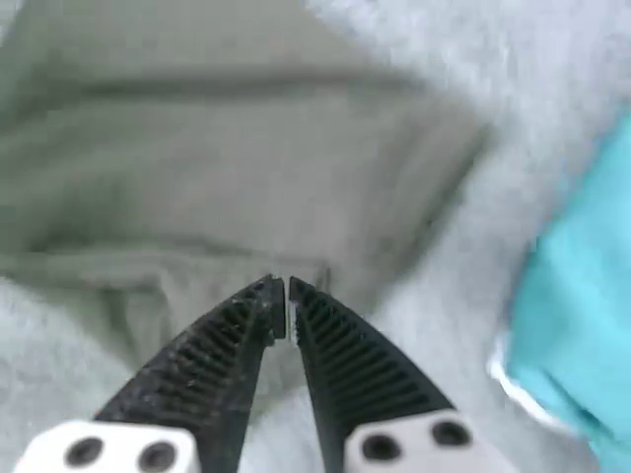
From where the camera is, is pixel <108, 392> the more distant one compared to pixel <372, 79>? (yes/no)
yes
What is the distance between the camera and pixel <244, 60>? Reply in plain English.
Around 17.9 centimetres.
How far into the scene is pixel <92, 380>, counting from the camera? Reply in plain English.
About 20.9 centimetres.
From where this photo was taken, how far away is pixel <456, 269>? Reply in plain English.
It's roughly 20.2 centimetres from the lens.
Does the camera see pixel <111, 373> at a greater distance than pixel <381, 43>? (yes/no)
yes
